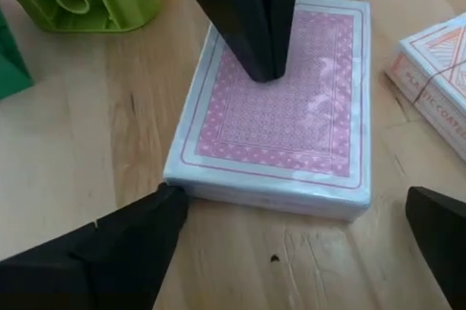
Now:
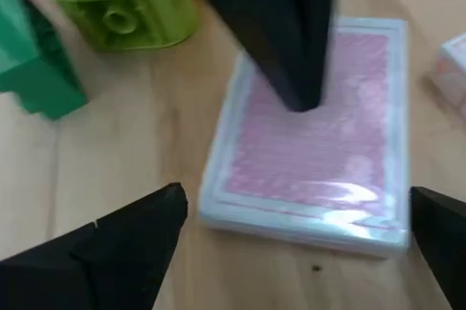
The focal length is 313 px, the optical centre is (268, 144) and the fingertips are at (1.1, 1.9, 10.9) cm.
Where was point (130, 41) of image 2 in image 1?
[84, 23]
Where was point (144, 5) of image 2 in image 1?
out of view
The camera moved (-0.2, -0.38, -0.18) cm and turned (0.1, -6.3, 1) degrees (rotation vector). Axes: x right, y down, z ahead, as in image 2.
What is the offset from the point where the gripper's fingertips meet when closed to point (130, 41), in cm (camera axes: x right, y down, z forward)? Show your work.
In image 1: (84, 23)
Lens distortion: small
Corrected for the turn = (84, 23) rotated by (-0.1, 6.3, -1) degrees = (126, 33)
Parallax in y = 33 - 41 = -8 px, too small to triangulate
Estimated depth: about 15.7 cm
Right of the camera = (x - centre x) * depth / focal length = (130 - 268) * 15.7 / 313 = -6.9 cm
Down from the camera = (y - centre y) * depth / focal length = (41 - 144) * 15.7 / 313 = -5.2 cm
Offset = (right, down, depth) - fingertips = (-6.9, -5.2, 15.7) - (1.1, 1.9, 10.9) = (-8.0, -7.1, 4.8) cm
Is that point where the fingertips would close? no
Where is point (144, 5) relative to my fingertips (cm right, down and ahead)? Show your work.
In image 1: out of view, so can't triangulate
Estimated depth: about 13.7 cm
Right of the camera = (x - centre x) * depth / focal length = (144 - 268) * 13.7 / 313 = -5.4 cm
Down from the camera = (y - centre y) * depth / focal length = (5 - 144) * 13.7 / 313 = -6.1 cm
Offset = (right, down, depth) - fingertips = (-5.4, -6.1, 13.7) - (1.1, 1.9, 10.9) = (-6.5, -8.0, 2.8) cm
Is that point where the fingertips would close? no
